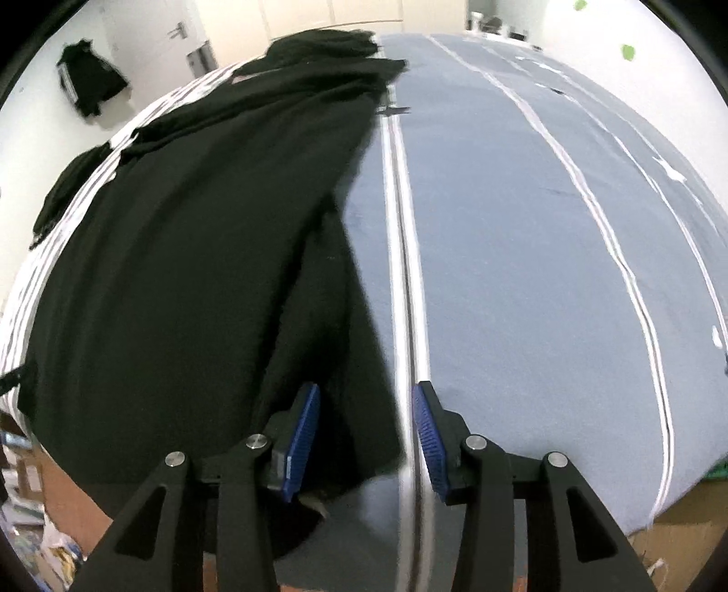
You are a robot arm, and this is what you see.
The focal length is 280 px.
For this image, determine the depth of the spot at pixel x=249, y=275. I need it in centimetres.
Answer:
The camera is 14.9 cm from the spot at pixel x=249, y=275.
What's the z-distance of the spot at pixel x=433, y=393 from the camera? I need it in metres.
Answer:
Estimated at 0.102 m.
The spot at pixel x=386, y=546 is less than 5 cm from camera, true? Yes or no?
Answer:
no
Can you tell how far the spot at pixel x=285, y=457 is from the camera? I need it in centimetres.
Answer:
It's roughly 7.1 cm from the lens.
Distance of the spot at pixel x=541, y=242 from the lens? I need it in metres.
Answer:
Roughly 0.149 m from the viewpoint.
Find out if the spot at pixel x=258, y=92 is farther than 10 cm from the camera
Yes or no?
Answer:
yes
